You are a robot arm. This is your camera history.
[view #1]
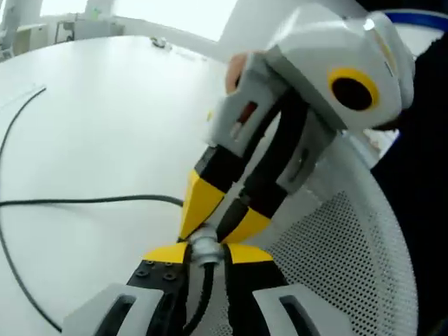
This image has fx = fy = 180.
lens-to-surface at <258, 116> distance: 103 mm
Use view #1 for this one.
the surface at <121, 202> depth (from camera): 237 mm
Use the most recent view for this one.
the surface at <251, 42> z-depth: 1796 mm
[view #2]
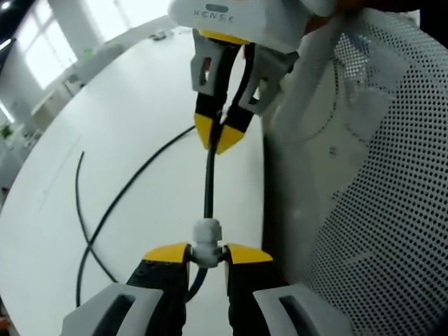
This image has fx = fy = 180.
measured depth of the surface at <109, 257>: 215 mm
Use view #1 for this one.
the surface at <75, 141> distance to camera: 261 mm
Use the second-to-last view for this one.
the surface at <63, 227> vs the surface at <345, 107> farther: The surface at <63, 227>
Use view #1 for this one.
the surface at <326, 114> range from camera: 104 mm
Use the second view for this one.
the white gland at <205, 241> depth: 105 mm
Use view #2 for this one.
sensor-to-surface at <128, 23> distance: 1508 mm
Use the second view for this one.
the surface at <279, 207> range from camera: 229 mm
